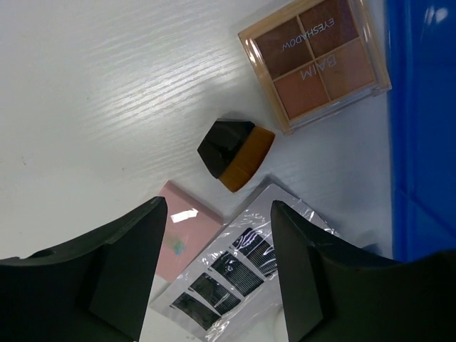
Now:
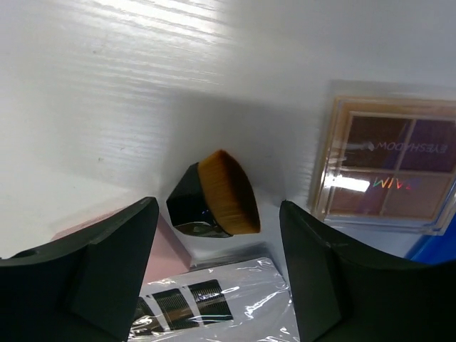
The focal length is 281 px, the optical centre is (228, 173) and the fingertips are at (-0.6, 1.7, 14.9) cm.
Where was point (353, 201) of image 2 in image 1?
[301, 101]
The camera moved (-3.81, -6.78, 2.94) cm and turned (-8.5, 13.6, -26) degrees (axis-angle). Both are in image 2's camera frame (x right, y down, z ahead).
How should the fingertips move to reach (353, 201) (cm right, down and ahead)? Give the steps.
Match in image 1: (301, 101)
Lens distortion: small
With the camera's turn undone = (301, 101) rotated by (8.5, -13.6, 26) degrees = (269, 85)
Shift in y = 85 − 201 = -116 px
Pixels from centre = 85 − 173 = -88 px
Depth = (focal length × move down − pixels from centre × move ahead) ÷ shift = (281 × (-6.78) − (-88) × 2.94) ÷ (-116) = (-1905.18 − (-258.72)) ÷ (-116) = -1646.46 ÷ (-116) = 14.2 cm
Right of the camera = (x − centre x) × depth ÷ focal length = (353 − 228) × 14.2 ÷ 281 = 6.3 cm
Down from the camera = (y − centre y) × depth ÷ focal length = (201 − 173) × 14.2 ÷ 281 = 1.4 cm
From the fingertips = (right, down, depth) − fingertips = (6.3, 1.4, 14.2) − (-0.6, 1.7, 14.9) = (6.9, -0.3, -0.7) cm
Between the fingers? no
